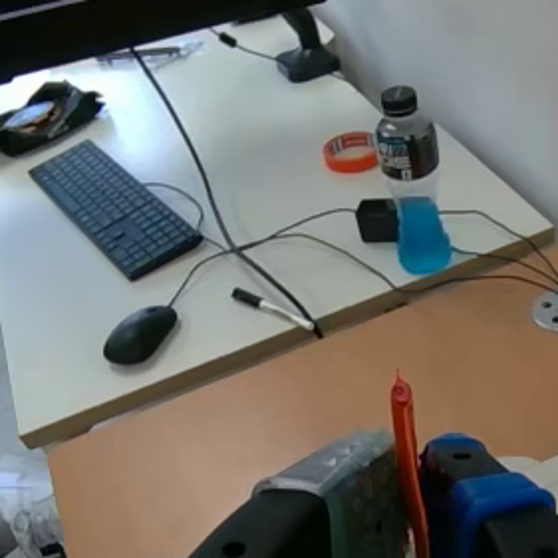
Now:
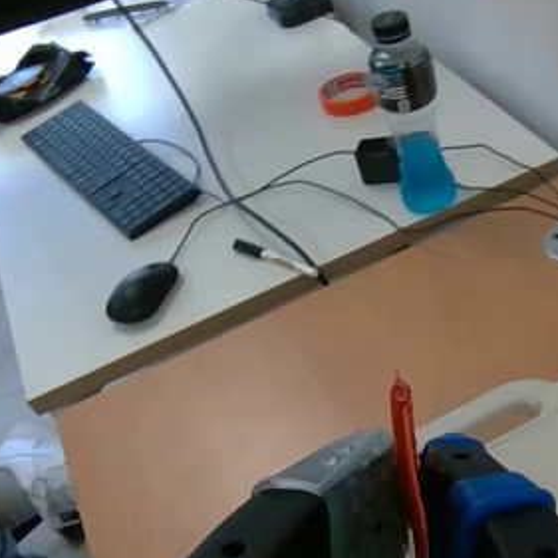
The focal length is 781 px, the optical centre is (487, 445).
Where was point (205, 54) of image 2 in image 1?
[214, 102]
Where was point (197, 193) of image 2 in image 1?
[199, 239]
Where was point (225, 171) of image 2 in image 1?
[228, 220]
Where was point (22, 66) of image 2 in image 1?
[33, 102]
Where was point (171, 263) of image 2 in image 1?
[170, 307]
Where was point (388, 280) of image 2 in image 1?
[381, 338]
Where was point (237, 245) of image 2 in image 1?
[236, 293]
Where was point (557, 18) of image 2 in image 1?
[556, 101]
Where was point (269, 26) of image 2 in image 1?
[277, 80]
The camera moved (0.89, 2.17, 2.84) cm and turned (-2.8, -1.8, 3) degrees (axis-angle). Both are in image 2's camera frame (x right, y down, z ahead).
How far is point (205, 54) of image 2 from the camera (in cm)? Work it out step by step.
In image 1: (214, 102)
Lens distortion: too large to triangulate
Depth by eye ~ 131.2 cm
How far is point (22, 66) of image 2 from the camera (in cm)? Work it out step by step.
In image 1: (33, 102)
Lens distortion: too large to triangulate
Depth by eye ~ 131.6 cm
